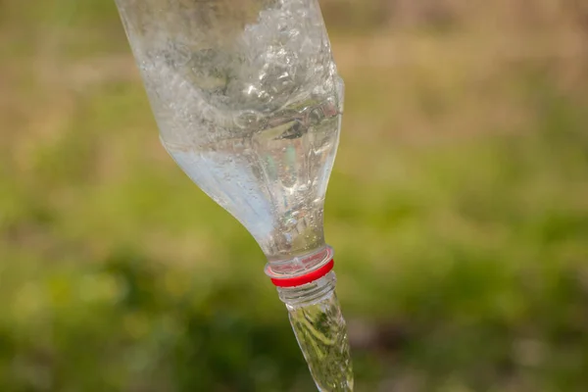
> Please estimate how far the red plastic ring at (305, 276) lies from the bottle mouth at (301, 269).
I'd say 5 millimetres.
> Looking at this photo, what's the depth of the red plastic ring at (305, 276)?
The red plastic ring at (305, 276) sits about 463 millimetres away.
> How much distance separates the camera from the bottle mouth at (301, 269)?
The camera is 465 millimetres from the bottle mouth at (301, 269).
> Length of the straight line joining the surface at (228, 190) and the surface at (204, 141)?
About 30 millimetres.
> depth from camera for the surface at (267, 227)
Roughly 487 millimetres.
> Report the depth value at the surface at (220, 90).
Close to 468 millimetres.
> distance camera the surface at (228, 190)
The surface at (228, 190) sits about 489 millimetres away.
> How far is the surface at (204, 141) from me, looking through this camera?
Approximately 472 millimetres.
